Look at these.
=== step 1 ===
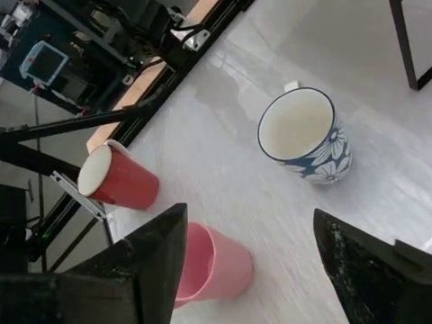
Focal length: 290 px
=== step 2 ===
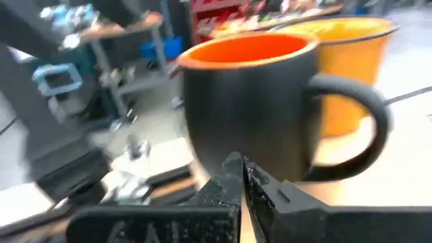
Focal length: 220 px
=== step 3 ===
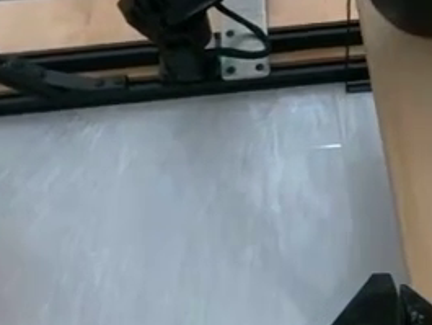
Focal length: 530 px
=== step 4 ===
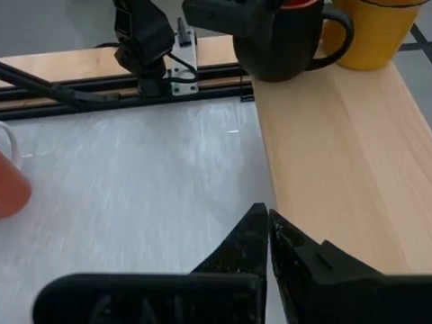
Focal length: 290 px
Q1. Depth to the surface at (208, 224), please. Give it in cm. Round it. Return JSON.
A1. {"value_cm": 44}

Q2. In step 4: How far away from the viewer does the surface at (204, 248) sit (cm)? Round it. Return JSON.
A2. {"value_cm": 42}

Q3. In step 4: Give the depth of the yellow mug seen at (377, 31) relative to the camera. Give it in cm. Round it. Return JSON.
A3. {"value_cm": 32}

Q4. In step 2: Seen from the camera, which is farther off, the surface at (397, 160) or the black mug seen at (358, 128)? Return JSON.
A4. {"value": "black mug seen at (358, 128)"}

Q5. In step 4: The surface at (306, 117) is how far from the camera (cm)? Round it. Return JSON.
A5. {"value_cm": 34}

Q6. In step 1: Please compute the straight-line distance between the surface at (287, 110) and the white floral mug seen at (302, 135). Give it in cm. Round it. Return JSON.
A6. {"value_cm": 4}

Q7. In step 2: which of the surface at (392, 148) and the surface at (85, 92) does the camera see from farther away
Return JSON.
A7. {"value": "surface at (85, 92)"}

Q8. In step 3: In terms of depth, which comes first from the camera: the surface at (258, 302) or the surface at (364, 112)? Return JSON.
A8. {"value": "surface at (258, 302)"}

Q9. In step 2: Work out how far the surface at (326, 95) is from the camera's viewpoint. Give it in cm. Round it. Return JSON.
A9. {"value_cm": 13}

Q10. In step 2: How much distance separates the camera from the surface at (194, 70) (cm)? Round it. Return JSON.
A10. {"value_cm": 13}

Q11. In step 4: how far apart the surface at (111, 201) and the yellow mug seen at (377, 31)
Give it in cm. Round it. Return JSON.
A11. {"value_cm": 44}

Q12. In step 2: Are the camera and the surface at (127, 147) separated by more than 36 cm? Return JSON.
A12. {"value": true}

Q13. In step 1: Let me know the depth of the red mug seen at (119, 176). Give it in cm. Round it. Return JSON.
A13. {"value_cm": 48}

